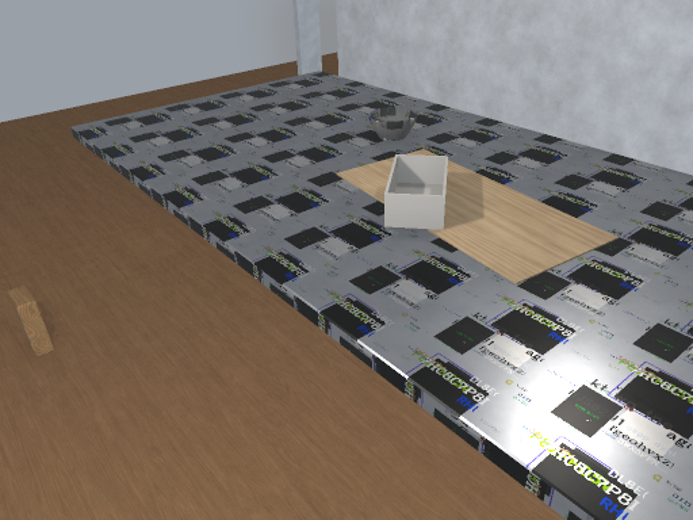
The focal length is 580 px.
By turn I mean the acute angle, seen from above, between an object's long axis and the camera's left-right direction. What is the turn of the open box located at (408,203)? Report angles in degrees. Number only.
80
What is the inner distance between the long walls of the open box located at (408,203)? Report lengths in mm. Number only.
79
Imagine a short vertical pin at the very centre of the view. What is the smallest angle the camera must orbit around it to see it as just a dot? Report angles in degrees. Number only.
59
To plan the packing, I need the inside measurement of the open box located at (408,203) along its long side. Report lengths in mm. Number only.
148
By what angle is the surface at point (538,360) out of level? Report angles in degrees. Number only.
0
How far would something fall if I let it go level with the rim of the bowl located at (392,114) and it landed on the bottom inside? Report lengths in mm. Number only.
42
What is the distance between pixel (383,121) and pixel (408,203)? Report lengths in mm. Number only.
363
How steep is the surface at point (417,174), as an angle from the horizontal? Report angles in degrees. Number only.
90
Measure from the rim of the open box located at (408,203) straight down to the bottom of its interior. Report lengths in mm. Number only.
49
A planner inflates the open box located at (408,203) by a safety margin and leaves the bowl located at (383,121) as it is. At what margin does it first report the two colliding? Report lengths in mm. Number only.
194
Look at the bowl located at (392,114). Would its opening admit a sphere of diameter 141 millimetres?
no
